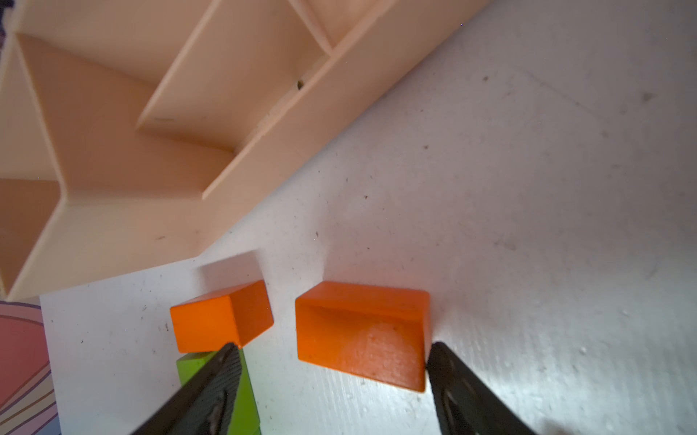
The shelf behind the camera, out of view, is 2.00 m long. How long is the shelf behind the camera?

2.00 m

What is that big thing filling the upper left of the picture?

It is a beige box or tray divided into compartments.

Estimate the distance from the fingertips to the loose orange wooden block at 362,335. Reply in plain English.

Distance from the fingertips to the loose orange wooden block at 362,335: 0.6 in.

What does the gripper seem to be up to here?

It seems to be reaching to pick up an orange block.

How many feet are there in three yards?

There are 9 feet in three yards.

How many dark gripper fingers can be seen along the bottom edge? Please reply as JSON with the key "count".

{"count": 2}

